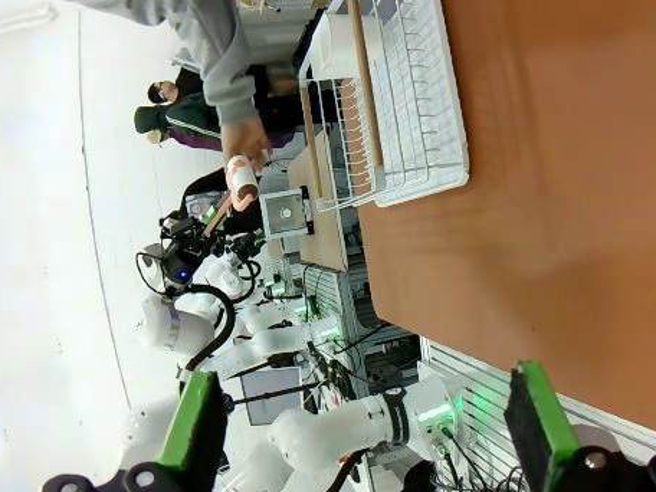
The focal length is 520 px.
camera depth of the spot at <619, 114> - 426 millimeters
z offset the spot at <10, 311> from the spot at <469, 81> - 2460 millimeters
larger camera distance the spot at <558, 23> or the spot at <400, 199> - the spot at <400, 199>
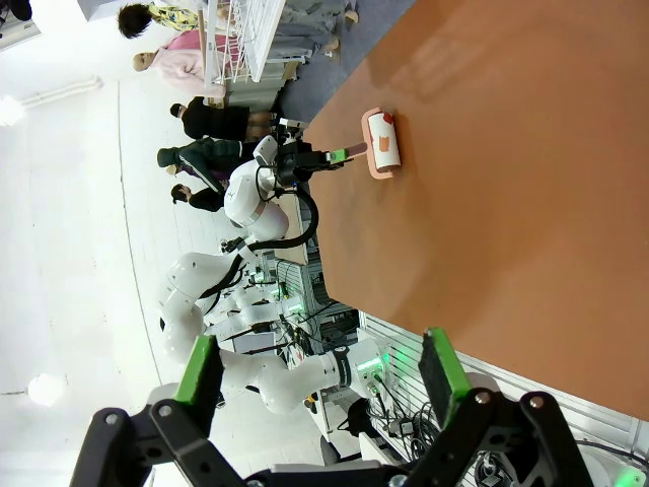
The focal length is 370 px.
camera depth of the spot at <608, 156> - 284 millimeters
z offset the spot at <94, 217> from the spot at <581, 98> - 2761 millimeters
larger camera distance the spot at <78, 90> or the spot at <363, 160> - the spot at <78, 90>
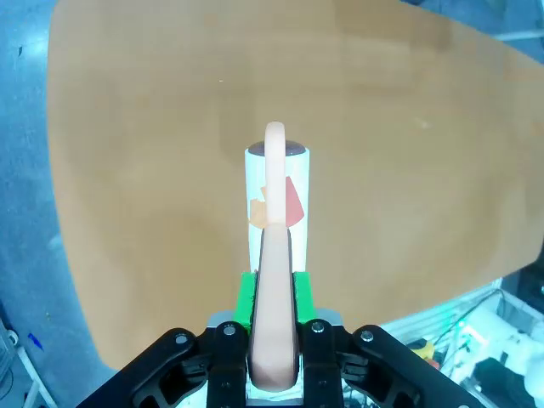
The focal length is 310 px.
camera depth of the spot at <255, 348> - 98 millimeters
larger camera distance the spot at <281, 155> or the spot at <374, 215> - the spot at <374, 215>
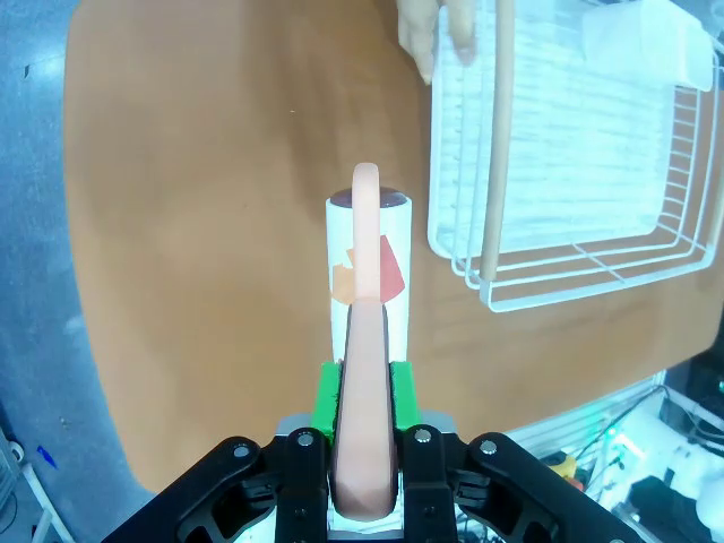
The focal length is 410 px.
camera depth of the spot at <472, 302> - 481 millimeters
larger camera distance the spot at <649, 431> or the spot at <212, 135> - the spot at <649, 431>
